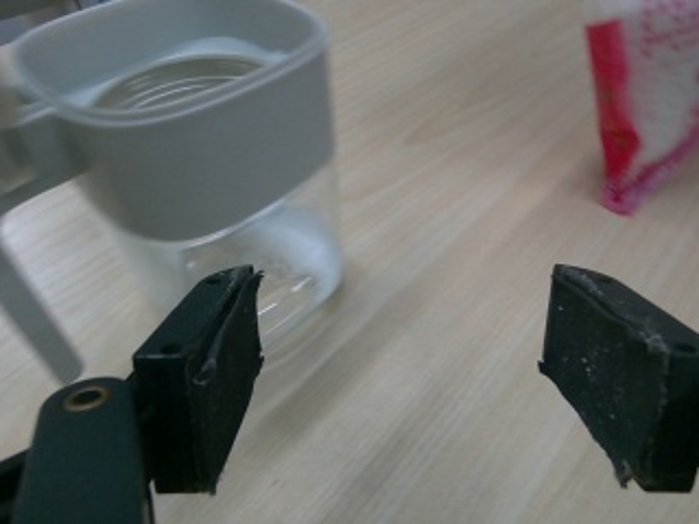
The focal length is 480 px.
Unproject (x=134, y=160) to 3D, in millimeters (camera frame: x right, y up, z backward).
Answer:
(-48, 23, -108)

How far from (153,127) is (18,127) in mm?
27

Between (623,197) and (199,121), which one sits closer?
(199,121)

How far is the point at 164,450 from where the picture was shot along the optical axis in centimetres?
7.2

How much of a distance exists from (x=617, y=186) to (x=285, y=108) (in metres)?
0.18

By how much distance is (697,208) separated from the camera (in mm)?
227

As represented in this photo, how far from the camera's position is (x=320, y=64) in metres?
0.13

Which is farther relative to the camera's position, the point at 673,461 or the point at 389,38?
the point at 389,38

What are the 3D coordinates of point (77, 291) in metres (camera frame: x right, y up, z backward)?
(-0.117, -0.013, -0.207)

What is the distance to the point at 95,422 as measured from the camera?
6.2 cm

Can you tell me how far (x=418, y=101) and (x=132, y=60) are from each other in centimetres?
19.6

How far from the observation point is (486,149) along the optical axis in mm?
267

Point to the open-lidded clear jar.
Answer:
(197, 164)

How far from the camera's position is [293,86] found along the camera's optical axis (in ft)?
0.40

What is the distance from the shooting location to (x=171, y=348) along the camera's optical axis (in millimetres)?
72

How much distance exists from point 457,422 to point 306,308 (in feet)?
0.23

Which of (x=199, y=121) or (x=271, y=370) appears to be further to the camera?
(x=271, y=370)

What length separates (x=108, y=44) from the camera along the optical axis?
0.14m
